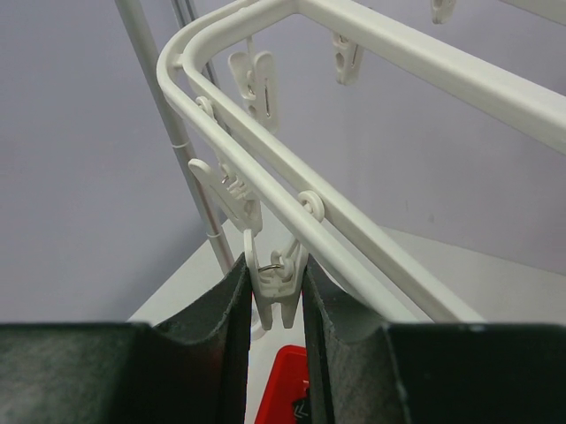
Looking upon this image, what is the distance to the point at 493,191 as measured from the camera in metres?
0.58

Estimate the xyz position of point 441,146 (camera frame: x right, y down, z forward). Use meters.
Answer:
(0.272, -0.113, 0.582)

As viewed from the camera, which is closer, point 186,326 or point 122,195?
point 186,326

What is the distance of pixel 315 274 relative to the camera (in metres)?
0.12

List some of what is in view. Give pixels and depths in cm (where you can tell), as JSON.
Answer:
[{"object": "clip", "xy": [275, 286], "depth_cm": 12.9}, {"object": "hanger", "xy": [398, 42]}]

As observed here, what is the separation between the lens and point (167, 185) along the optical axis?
767 millimetres

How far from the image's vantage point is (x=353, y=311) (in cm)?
8.5

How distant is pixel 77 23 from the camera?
21.18 inches

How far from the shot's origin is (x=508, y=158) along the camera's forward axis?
0.53 m

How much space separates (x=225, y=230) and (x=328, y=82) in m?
0.43

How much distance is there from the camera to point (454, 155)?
580 millimetres

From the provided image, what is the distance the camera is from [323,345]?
0.08 m

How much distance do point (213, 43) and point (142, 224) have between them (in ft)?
2.09

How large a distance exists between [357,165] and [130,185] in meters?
0.46

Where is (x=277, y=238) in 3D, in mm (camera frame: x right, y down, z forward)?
(-10, 58, 807)

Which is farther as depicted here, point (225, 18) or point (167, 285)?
point (167, 285)

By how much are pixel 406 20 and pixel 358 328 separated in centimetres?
56.1

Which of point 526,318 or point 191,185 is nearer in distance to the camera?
point 191,185
